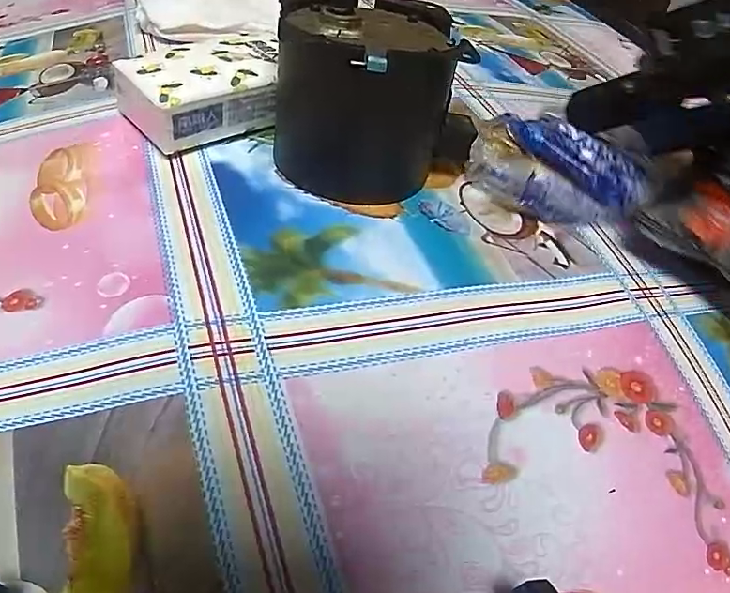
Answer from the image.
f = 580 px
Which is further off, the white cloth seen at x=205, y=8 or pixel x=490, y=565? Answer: white cloth seen at x=205, y=8
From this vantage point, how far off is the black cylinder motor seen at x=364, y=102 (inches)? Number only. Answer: 6.6
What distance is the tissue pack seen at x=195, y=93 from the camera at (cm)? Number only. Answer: 19.5
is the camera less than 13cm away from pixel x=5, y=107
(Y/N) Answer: N
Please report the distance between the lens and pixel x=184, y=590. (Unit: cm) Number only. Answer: 10.0
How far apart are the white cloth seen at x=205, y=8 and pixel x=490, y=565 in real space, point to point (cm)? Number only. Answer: 29.1
